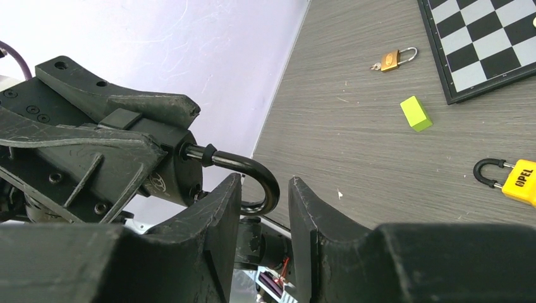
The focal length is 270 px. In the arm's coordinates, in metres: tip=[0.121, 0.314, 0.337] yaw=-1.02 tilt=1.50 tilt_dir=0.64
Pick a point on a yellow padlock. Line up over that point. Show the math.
Yellow padlock: pixel (518, 189)
Where the gripper would land: (263, 183)
Error right in the image ≈ 0.076 m
Error up in the image ≈ 0.060 m, after correcting for the viewing angle (in raw pixels, the point is below the landing spot)
Image right, in the arm's axes = (cos(yaw), sin(yaw)) = (cos(-1.02), sin(-1.02)) = (0.523, -0.852)
Image up, in the arm's axes = (-sin(yaw), cos(yaw)) = (0.852, 0.523)
Move = error right × image right + error up × image up = 0.076 × (0.523, -0.852) + 0.060 × (0.852, 0.523) = (0.091, -0.033) m
New position = tip + move = (0.121, 0.314) + (0.091, -0.033) = (0.212, 0.281) m
Length of the move = √(0.091² + (-0.033)²) = 0.097 m
Lined up before the move (within 0.02 m)? 0.097 ≥ 0.02, so no
